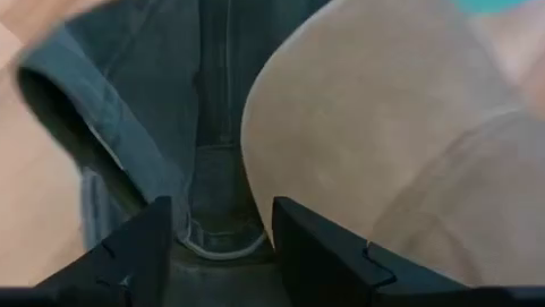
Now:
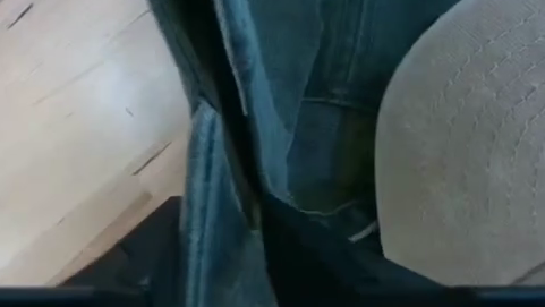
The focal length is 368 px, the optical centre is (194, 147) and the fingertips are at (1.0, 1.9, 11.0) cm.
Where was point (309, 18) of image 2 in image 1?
[185, 91]
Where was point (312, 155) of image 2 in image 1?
[217, 190]
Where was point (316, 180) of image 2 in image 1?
[224, 208]
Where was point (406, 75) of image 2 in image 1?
[250, 118]
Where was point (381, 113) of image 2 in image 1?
[242, 149]
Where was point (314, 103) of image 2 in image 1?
[208, 150]
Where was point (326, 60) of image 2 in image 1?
[212, 117]
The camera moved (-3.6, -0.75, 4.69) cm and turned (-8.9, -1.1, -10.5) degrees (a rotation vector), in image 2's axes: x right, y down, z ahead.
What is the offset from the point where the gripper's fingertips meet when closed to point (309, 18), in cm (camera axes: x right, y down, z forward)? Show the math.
In image 1: (185, 91)
Lens distortion: small
Corrected for the turn = (185, 91) rotated by (8.9, 1.1, 10.5) degrees = (208, 31)
Parallax in x = 208 − 309 = -101 px
Pixels from centre = 208 − 194 = 14 px
Depth = (focal length × move right − pixels from centre × move ahead) / parallax = (368 × (-3.6) − 14 × 4.69) / (-101) = (-1324.8 − 65.66) / (-101) = -1390.46 / (-101) = 13.8 cm
Right of the camera = (x − centre x) × depth / focal length = (309 − 194) × 13.8 / 368 = 4.3 cm
Down from the camera = (y − centre y) × depth / focal length = (18 − 147) × 13.8 / 368 = -4.8 cm
Offset = (right, down, depth) − fingertips = (4.3, -4.8, 13.8) − (1.0, 1.9, 11.0) = (3.3, -6.7, 2.8) cm
Between the fingers? no
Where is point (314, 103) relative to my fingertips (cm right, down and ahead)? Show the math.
In image 1: (208, 150)
Lens distortion: small
Corrected for the turn = (208, 150) rotated by (8.9, 1.1, 10.5) degrees = (220, 96)
Parallax in x = 220 − 314 = -94 px
Pixels from centre = 220 − 194 = 26 px
Depth = (focal length × move right − pixels from centre × move ahead) / parallax = (368 × (-3.6) − 26 × 4.69) / (-94) = (-1324.8 − 121.94) / (-94) = -1446.74 / (-94) = 15.4 cm
Right of the camera = (x − centre x) × depth / focal length = (314 − 194) × 15.4 / 368 = 5.0 cm
Down from the camera = (y − centre y) × depth / focal length = (103 − 147) × 15.4 / 368 = -1.8 cm
Offset = (right, down, depth) − fingertips = (5.0, -1.8, 15.4) − (1.0, 1.9, 11.0) = (4.0, -3.7, 4.4) cm
Between the fingers? no
